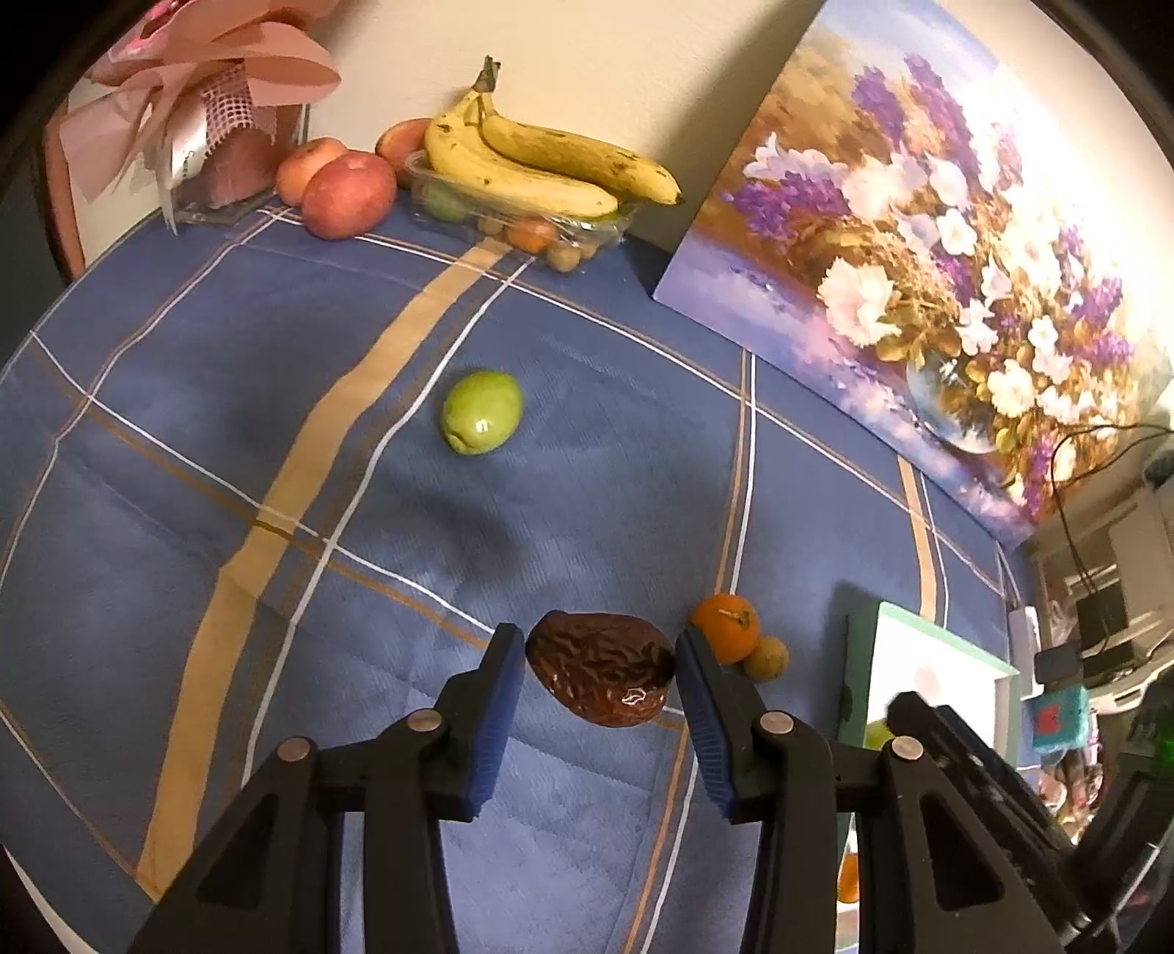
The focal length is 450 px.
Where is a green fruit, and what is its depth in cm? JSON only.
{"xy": [483, 405], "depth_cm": 20.6}
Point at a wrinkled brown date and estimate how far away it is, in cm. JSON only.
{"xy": [605, 664], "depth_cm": 11.4}
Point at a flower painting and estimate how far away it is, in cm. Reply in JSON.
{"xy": [894, 240], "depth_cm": 24.4}
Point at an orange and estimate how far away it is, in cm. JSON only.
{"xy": [727, 617], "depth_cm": 20.5}
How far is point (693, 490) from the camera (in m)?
0.261
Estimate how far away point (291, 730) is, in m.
0.141
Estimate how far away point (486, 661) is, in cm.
9.9
